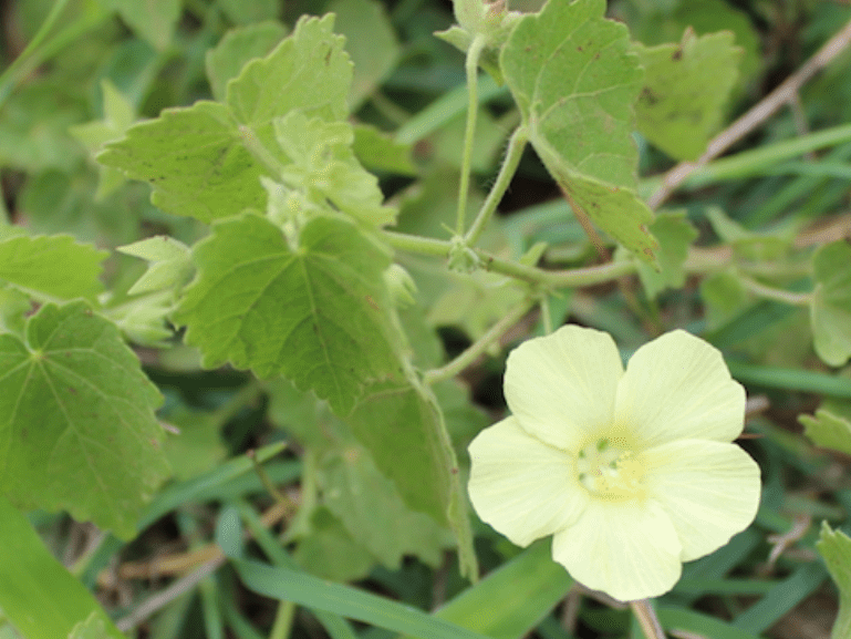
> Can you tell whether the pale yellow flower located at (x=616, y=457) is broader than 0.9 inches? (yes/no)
yes
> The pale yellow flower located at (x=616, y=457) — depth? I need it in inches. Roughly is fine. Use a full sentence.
From the viewpoint of this photo, the pale yellow flower located at (x=616, y=457) is 11 inches away.
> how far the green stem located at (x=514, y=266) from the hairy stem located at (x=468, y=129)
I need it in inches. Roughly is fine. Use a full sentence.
The actual distance between the green stem located at (x=514, y=266) and the hairy stem located at (x=468, y=129) is close to 1 inch.
